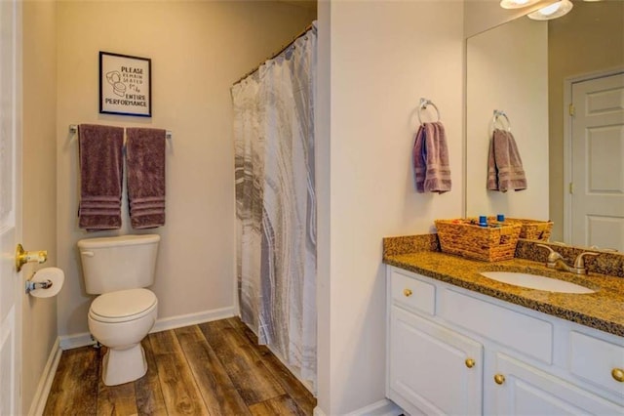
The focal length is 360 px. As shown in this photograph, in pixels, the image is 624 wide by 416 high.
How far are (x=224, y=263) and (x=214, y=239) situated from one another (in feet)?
0.72

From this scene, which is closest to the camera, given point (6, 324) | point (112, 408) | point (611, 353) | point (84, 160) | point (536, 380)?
point (6, 324)

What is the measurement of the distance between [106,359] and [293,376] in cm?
114

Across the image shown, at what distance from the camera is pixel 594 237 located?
1.48 metres

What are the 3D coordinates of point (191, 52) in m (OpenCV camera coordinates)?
(-0.94, -1.21, 2.83)

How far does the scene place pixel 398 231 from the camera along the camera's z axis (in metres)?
1.77

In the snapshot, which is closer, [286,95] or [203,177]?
[286,95]

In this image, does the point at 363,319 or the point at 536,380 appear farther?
the point at 363,319

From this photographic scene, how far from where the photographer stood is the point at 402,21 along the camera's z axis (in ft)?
5.74

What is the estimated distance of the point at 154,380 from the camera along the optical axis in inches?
81.9

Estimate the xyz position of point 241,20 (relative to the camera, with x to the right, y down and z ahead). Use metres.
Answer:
(-0.58, -1.55, 3.01)

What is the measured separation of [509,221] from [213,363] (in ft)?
6.21

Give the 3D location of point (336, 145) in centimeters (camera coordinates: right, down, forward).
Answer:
(11, -27, 158)

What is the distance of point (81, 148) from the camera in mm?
2410

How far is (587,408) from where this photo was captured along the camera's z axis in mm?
1001

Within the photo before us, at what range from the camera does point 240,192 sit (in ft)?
9.27

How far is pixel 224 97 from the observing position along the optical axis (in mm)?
2967

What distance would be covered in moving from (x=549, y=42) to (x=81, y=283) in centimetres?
307

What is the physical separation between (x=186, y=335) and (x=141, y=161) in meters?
1.30

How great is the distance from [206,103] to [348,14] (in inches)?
64.7

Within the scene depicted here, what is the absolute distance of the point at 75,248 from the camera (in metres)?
2.50

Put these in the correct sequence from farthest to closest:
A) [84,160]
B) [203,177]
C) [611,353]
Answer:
1. [203,177]
2. [84,160]
3. [611,353]

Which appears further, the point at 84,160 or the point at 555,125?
the point at 84,160
